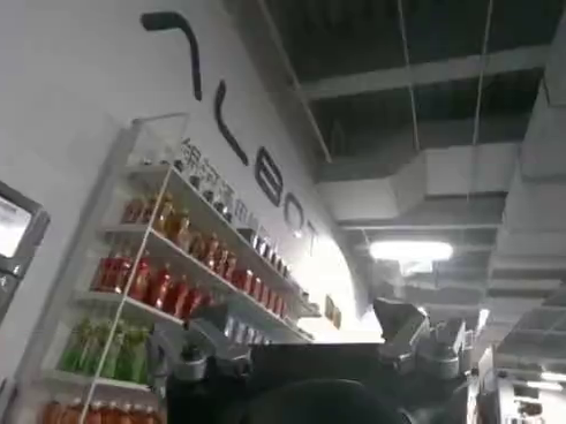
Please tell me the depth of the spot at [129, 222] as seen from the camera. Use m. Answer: I'd say 1.79m.
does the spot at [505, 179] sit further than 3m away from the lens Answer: yes
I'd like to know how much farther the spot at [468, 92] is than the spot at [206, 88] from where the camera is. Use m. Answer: Looks like 1.82m.
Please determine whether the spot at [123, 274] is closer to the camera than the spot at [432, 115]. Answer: yes
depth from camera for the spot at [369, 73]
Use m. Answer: It's roughly 4.00m from the lens.
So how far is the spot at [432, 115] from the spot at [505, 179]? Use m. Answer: Roughly 1.39m.
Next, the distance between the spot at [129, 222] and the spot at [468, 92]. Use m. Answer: Approximately 4.39m.
